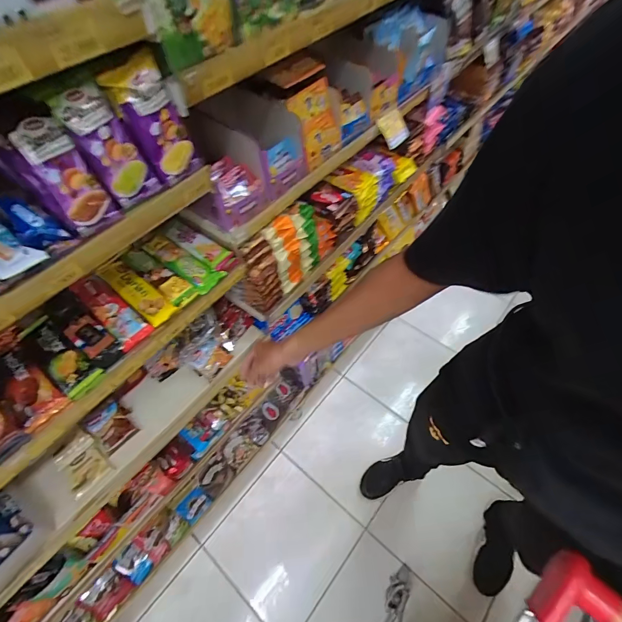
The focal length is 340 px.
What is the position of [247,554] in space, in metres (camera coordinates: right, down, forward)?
(-0.204, 0.782, 1.102)

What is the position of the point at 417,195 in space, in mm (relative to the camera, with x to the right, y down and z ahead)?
(394, -427, 1269)

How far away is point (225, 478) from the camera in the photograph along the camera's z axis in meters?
1.07

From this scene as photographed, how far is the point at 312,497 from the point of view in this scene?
3.843 feet

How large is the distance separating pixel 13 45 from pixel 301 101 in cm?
45.5

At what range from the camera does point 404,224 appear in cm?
129.7

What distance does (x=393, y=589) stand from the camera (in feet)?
3.11

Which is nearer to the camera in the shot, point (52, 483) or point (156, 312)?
point (156, 312)

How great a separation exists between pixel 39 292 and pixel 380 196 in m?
0.79

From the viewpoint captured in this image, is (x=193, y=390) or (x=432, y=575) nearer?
(x=193, y=390)

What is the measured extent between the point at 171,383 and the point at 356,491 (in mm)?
746

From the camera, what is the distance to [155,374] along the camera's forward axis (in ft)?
2.72

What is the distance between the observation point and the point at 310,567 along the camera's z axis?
1080 millimetres

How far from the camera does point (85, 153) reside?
0.42 m

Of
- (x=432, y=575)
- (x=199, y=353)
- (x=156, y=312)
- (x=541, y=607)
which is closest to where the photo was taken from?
(x=541, y=607)

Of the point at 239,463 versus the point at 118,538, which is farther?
the point at 239,463

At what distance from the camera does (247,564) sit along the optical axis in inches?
43.02

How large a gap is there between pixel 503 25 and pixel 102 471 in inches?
63.19

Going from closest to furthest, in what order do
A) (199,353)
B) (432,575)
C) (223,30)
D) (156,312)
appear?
(223,30) < (156,312) < (199,353) < (432,575)

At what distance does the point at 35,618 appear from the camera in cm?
74.3

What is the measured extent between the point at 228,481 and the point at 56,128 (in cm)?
101.7

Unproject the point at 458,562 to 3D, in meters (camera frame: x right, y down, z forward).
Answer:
(0.448, 0.765, 1.045)

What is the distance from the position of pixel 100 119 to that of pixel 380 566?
1.30 metres
